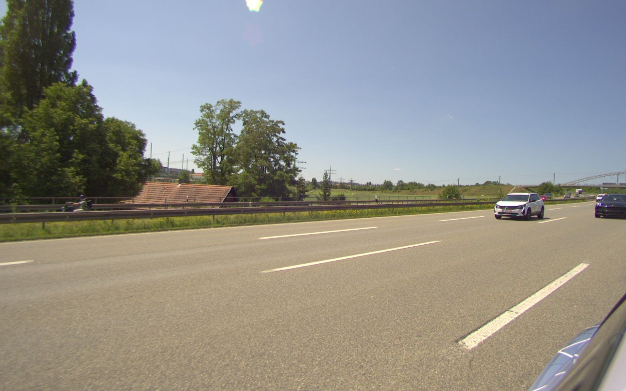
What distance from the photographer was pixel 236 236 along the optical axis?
10.8 meters

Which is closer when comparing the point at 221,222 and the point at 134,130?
the point at 221,222

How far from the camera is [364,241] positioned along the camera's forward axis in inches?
397

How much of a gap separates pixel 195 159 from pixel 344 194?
22.3 meters

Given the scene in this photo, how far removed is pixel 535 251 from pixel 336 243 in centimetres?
522

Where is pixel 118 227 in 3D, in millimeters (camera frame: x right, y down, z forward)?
(-7018, 1281, 11947)

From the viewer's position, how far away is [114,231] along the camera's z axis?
452 inches

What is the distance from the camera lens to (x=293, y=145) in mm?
38564

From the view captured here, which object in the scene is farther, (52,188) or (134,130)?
(134,130)

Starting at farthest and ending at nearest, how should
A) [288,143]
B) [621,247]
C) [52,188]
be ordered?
[288,143] → [52,188] → [621,247]

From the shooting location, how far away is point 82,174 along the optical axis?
2819 centimetres

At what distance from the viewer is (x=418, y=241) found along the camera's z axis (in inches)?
396

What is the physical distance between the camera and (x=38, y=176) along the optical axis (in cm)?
2655

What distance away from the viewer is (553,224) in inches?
625

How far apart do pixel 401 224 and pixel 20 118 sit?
129ft

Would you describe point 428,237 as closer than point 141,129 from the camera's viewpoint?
Yes

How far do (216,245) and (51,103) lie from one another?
30323mm

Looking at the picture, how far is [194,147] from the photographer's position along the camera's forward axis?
4858 cm

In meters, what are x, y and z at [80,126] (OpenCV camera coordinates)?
(-19.89, -5.51, 28.21)

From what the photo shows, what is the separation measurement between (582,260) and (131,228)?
13.7 meters

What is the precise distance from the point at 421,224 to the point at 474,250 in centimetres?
730

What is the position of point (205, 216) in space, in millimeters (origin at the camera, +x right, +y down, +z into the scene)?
(-4634, 1072, 14460)

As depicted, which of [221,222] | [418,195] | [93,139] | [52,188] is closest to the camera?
[221,222]
